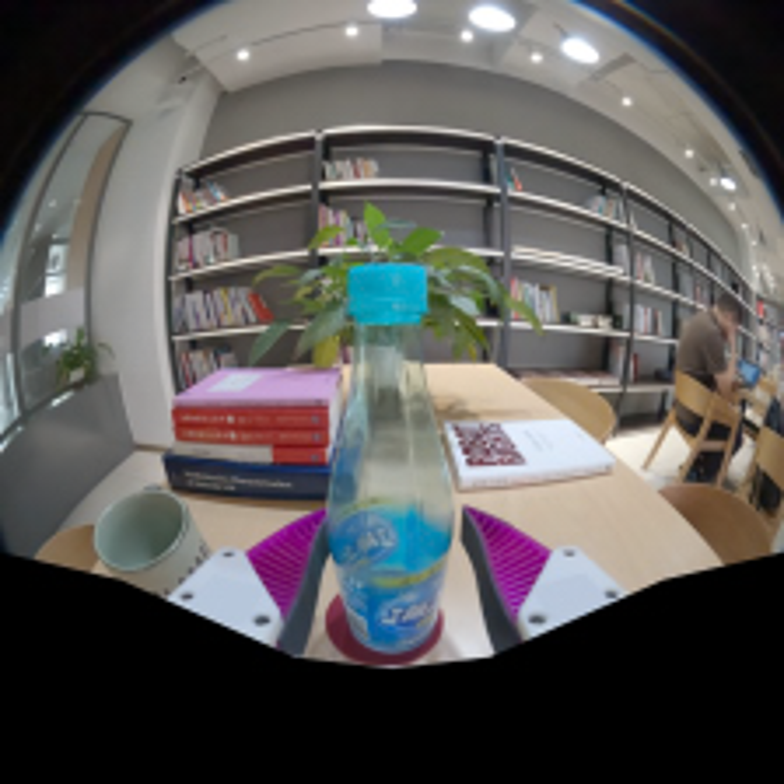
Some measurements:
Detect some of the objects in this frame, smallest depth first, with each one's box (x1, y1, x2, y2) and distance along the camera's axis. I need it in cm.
red book: [175, 427, 329, 448], 30.8 cm
red book: [172, 406, 340, 434], 30.8 cm
dark blue book: [164, 452, 332, 500], 30.9 cm
white book: [172, 441, 273, 466], 31.3 cm
pink book: [175, 368, 343, 410], 35.2 cm
white book: [444, 420, 616, 490], 39.3 cm
wooden chair: [525, 378, 616, 444], 77.2 cm
red book: [248, 290, 273, 322], 173.9 cm

